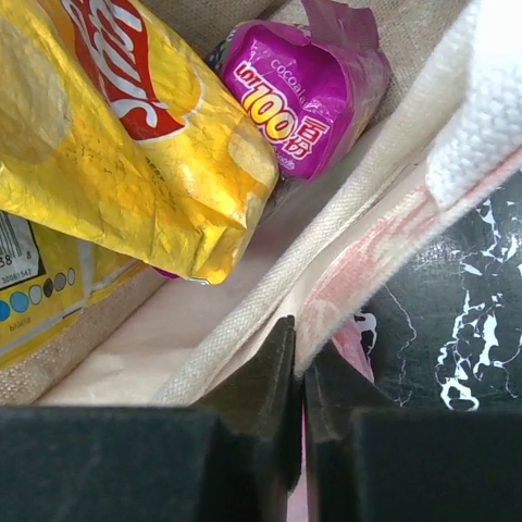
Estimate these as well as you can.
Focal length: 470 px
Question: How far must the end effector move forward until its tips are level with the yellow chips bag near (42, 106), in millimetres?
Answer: It's 28 millimetres.

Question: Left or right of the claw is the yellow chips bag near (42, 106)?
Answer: The yellow chips bag near (42, 106)? left.

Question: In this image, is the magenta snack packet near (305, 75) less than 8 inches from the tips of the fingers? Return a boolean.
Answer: true

